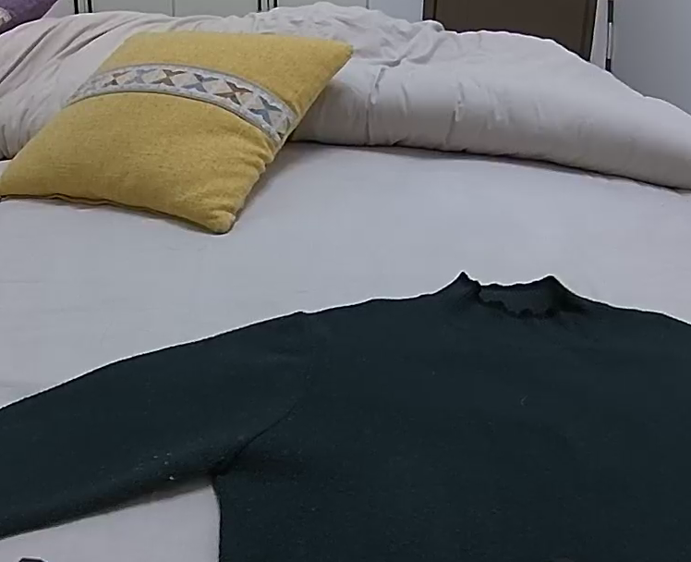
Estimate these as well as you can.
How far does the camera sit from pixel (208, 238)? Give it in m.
About 0.616 m
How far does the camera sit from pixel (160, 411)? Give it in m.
About 0.346 m
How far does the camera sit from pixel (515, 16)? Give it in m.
About 2.531 m
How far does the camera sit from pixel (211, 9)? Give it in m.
About 2.169 m
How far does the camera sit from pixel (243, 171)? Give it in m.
About 0.677 m
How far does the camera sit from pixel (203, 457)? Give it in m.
About 0.311 m
